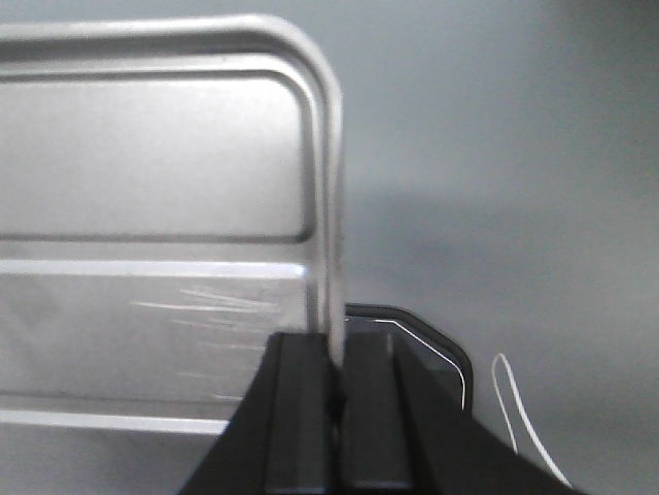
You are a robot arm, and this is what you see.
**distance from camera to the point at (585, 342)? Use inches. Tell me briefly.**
From where the picture was taken, the point at (585, 342) is about 36.5 inches away.

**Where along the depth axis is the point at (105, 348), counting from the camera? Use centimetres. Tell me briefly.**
In camera coordinates, the point at (105, 348) has a depth of 14.2 centimetres.

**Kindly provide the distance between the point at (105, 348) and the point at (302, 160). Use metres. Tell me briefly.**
The distance of the point at (105, 348) from the point at (302, 160) is about 0.077 metres.

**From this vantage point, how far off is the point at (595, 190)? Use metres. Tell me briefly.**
The z-distance from the camera to the point at (595, 190) is 0.909 metres.

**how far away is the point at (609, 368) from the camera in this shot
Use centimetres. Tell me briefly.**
The estimated depth of the point at (609, 368) from the camera is 95.5 centimetres.

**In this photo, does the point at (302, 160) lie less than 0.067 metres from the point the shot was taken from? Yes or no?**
no

